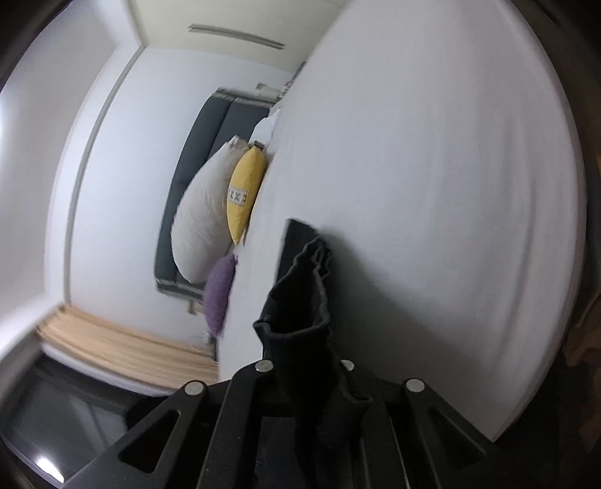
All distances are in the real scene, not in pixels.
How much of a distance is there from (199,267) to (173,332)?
57.86 inches

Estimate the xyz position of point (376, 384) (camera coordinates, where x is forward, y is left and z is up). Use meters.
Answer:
(0.072, -0.027, -0.045)

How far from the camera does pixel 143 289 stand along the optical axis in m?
2.212

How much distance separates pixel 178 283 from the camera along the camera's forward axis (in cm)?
205.5

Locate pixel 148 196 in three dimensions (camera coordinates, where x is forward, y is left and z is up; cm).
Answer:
(201.8, 160.8, 66.1)

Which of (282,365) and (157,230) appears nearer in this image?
(282,365)

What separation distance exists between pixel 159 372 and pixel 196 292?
91.2 cm

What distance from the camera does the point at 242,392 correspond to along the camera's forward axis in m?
0.067

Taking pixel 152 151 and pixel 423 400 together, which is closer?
pixel 423 400

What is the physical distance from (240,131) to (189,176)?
702mm

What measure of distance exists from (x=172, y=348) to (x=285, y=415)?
271.8 cm

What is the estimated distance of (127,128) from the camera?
1693 millimetres

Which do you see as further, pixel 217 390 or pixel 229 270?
pixel 229 270

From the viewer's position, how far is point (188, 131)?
1980 millimetres

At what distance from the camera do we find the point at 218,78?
1887 millimetres

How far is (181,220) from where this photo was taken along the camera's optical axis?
4.800ft

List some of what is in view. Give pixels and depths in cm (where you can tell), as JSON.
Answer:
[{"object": "white pillow", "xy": [203, 225], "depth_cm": 139.6}, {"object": "black pants", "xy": [300, 301]}]

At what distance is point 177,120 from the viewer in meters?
1.898
